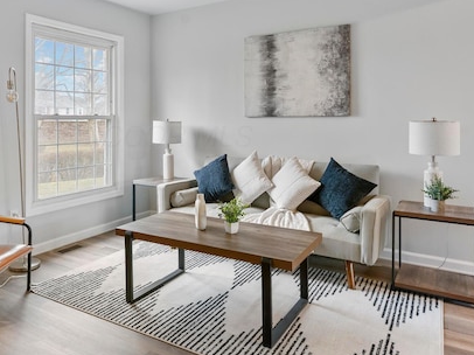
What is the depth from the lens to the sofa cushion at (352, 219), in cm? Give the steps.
Edges: (357, 206), (357, 233)
Actual span across the line of sight ≈ 20.0 cm
Apparent span = 233 − 206 = 27 px
Focal length ≈ 410 px
Distance = focal length × actual span / apparent span = 410 × 20.0 / 27 = 303.7 cm
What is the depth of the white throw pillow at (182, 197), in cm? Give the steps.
Edges: (169, 199), (197, 193)
Actual span across the line of sight ≈ 27.7 cm
Apparent span = √((197 − 169)² + (199 − 193)²) = 29 px
Distance = focal length × actual span / apparent span = 410 × 27.7 / 29 = 391.6 cm
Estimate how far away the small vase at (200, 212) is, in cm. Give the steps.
Edges: (199, 193), (201, 230)
Actual span across the line of sight ≈ 26.7 cm
Apparent span = √((201 − 199)² + (230 − 193)²) = 37 px
Distance = focal length × actual span / apparent span = 410 × 26.7 / 37 = 295.9 cm
